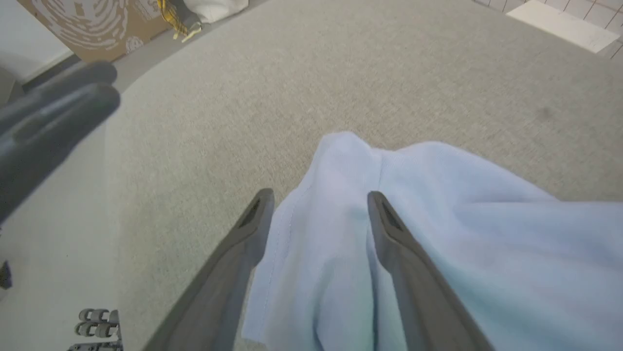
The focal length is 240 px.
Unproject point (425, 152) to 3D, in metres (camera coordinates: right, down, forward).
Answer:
(0.068, -0.013, 0.144)

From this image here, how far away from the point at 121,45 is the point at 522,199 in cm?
171.6

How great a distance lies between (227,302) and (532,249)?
14.4 cm

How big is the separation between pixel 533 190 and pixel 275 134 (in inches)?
7.20

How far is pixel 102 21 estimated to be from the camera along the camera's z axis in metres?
1.12

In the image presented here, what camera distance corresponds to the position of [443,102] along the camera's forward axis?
0.19 meters

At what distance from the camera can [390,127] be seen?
18.8 centimetres

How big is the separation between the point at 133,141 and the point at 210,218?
0.599 ft

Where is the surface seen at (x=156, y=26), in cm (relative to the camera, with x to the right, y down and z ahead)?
(-83.8, -79.6, 125.2)

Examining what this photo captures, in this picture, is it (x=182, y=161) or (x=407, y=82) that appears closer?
(x=407, y=82)

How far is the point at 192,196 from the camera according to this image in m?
0.21

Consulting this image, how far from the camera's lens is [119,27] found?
1167 millimetres

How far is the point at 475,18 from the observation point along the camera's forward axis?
0.794 feet

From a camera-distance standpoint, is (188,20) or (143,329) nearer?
(143,329)

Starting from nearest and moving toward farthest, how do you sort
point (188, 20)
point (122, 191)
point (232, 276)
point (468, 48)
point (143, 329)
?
1. point (232, 276)
2. point (143, 329)
3. point (468, 48)
4. point (122, 191)
5. point (188, 20)

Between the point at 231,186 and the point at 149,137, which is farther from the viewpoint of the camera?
the point at 149,137

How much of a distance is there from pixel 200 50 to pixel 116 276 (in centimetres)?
30.8

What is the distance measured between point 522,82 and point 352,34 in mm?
167

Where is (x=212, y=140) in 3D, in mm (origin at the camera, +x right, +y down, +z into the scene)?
(-98, -33, 237)

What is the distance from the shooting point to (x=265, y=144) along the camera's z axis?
213mm

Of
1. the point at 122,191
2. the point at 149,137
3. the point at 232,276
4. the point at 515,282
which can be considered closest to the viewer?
the point at 232,276

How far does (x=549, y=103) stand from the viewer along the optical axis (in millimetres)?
171

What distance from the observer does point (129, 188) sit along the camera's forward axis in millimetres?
250
